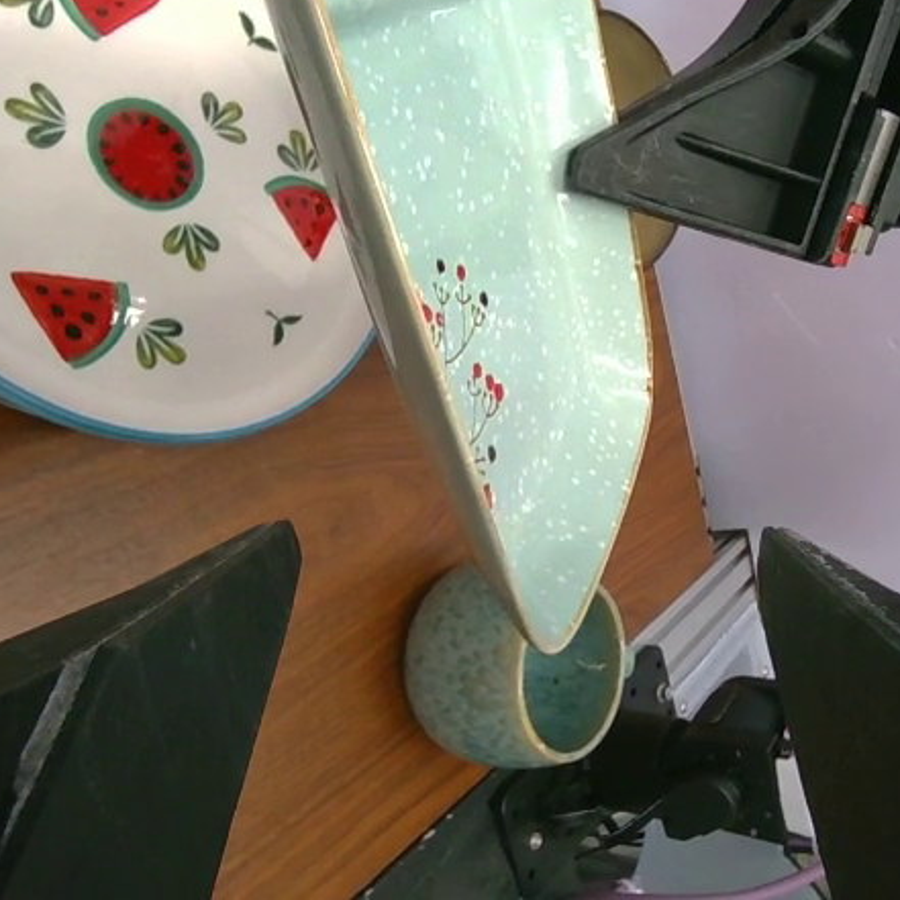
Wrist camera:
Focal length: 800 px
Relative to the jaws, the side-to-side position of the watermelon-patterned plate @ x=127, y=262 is 14.9 cm left.
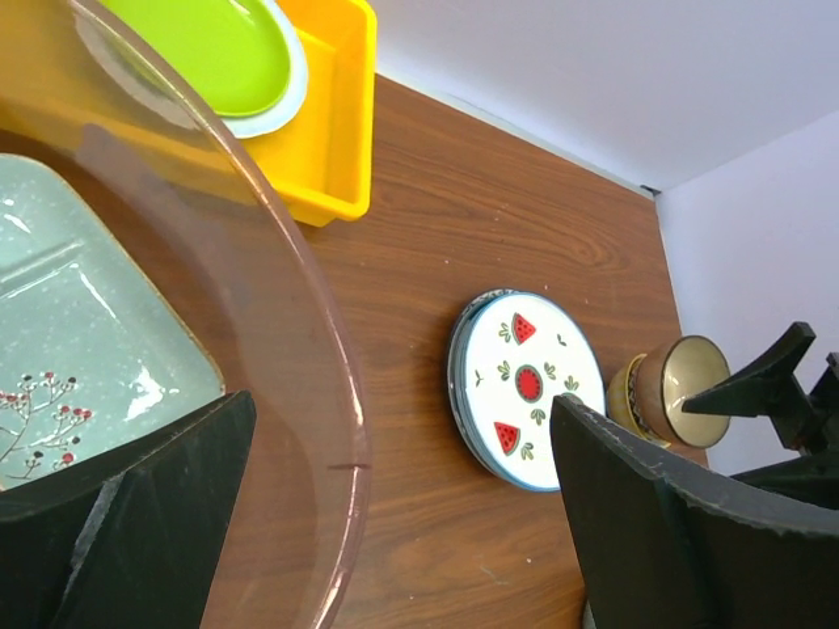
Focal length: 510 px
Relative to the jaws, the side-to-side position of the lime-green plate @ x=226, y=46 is 16.1 cm left.
